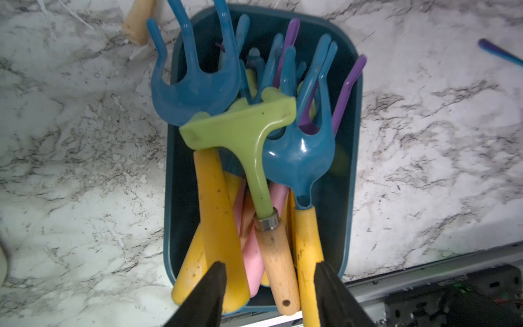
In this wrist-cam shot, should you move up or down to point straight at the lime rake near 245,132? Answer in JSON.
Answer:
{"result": "up"}
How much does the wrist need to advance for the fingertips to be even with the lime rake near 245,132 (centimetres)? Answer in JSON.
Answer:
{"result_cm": 4.8}
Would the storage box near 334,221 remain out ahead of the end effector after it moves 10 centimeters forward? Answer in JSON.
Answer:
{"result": false}
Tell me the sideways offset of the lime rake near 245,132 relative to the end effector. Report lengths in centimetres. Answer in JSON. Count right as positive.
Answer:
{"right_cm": -1.3}
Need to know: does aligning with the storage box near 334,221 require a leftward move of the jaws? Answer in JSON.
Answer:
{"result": false}
